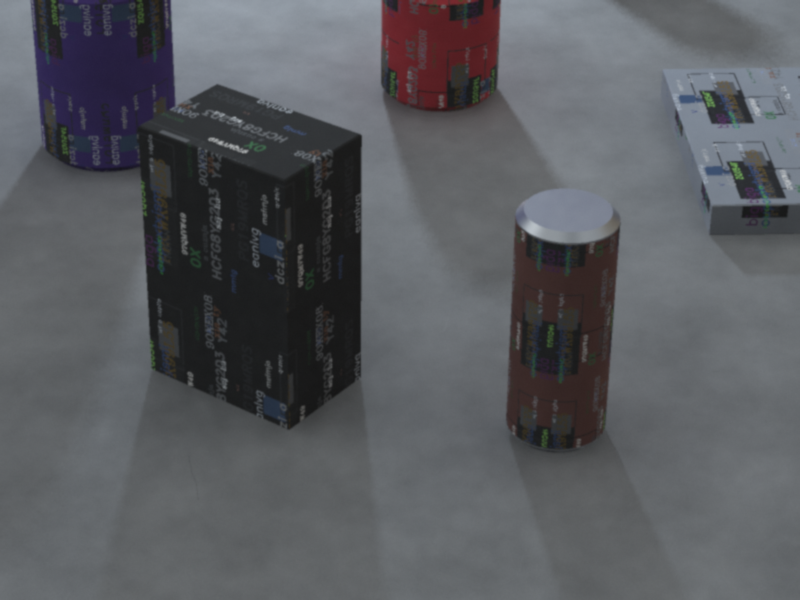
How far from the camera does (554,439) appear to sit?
45.08 inches

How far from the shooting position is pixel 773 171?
4.525 ft

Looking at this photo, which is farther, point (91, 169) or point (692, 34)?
point (692, 34)

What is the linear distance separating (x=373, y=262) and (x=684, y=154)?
0.790ft

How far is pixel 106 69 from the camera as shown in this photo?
1.369m

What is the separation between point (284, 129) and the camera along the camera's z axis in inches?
44.70

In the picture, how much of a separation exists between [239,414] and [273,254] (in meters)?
0.109

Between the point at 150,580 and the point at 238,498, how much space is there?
77mm

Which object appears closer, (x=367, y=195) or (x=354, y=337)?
(x=354, y=337)

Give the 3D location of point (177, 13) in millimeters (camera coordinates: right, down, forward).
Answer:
(-165, -213, 1626)

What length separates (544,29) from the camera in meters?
1.609

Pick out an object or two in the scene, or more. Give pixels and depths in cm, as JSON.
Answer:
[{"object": "box", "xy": [253, 252], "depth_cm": 112.5}]

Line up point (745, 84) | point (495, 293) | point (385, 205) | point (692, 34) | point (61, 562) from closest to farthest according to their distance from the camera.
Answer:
point (61, 562), point (495, 293), point (385, 205), point (745, 84), point (692, 34)

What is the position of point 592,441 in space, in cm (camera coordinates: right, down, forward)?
(10.2, 7.5, 115.5)

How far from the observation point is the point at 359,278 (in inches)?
46.32

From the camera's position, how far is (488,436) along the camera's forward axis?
116.6 centimetres

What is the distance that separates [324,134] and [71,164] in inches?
12.94

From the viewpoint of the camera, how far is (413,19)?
1.456 metres
